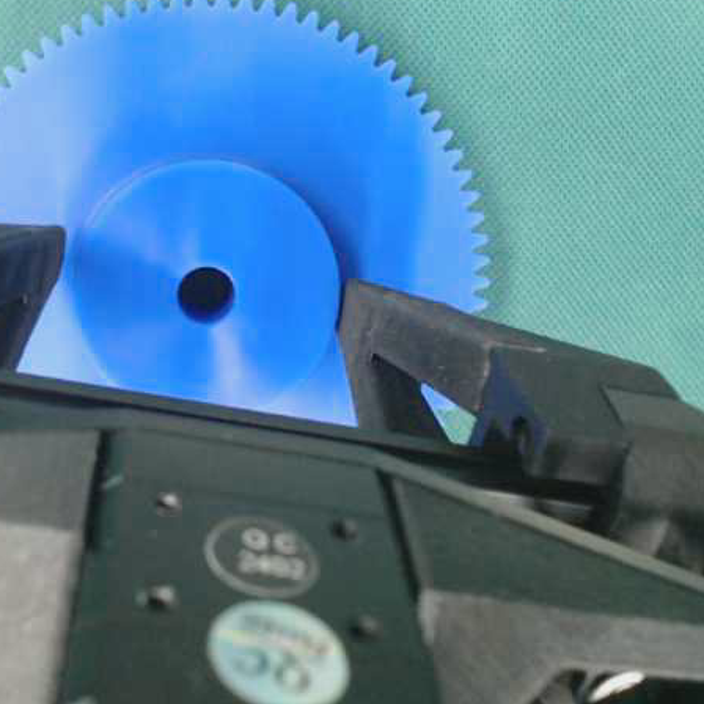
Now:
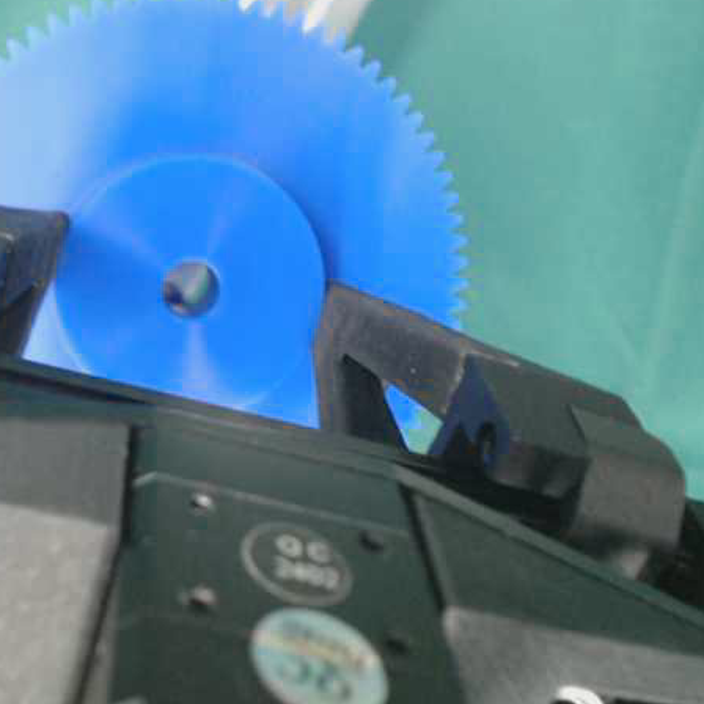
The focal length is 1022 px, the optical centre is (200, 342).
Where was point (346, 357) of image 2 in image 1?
moved
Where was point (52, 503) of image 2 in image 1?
moved
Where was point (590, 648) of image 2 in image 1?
moved
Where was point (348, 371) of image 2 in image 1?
moved
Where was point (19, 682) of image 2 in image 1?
moved
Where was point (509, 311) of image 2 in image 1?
out of view
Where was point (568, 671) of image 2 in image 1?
moved
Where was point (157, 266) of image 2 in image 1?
moved
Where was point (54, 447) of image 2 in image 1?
moved
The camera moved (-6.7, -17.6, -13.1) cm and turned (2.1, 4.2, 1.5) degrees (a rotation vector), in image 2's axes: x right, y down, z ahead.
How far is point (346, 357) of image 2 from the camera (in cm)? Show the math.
In image 1: it moved, so can't triangulate
Depth ≈ 17.3 cm
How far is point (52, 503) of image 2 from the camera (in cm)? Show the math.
In image 1: it moved, so can't triangulate
Depth ≈ 9.0 cm
